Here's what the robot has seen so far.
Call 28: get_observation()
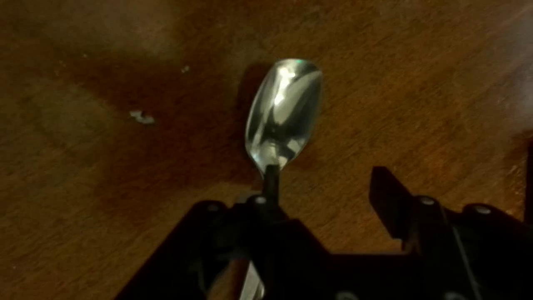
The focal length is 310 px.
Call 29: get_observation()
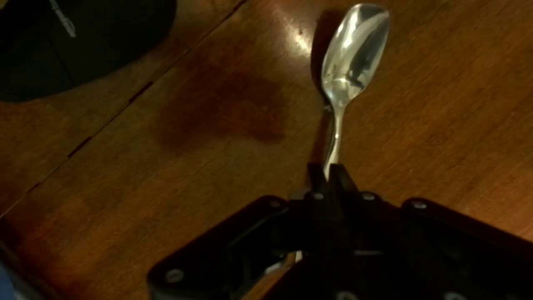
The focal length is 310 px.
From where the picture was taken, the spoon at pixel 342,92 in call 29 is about 202 millimeters away.
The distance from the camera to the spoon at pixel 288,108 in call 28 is 169 millimeters.
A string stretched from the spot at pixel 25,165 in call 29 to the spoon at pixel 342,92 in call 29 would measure 198 millimeters.
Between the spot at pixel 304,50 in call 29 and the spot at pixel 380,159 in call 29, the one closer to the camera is the spot at pixel 304,50 in call 29.
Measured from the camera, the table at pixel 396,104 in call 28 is 205 millimeters away.
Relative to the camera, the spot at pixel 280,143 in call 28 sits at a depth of 172 millimeters.
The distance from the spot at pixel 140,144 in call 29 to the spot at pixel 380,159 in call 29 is 175 millimeters.
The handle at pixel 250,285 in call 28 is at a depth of 189 millimeters.
